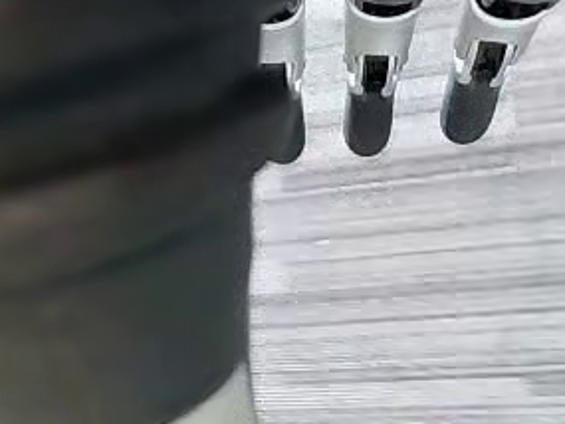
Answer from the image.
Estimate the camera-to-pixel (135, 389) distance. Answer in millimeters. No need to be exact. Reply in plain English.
Looking through the camera, pixel (135, 389) is about 62 mm away.

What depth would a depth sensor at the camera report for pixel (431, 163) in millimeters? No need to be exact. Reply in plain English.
The range from the camera to pixel (431, 163) is 583 mm.

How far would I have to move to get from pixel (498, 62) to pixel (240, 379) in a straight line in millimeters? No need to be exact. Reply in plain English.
The distance from pixel (498, 62) to pixel (240, 379) is 116 mm.

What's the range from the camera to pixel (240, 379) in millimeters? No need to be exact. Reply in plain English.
The z-distance from the camera to pixel (240, 379) is 72 mm.

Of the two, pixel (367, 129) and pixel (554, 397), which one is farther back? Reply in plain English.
As for pixel (367, 129) and pixel (554, 397), the farther away is pixel (554, 397).

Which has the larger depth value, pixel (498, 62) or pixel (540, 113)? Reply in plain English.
Of pixel (498, 62) and pixel (540, 113), the one farther from the camera is pixel (540, 113).

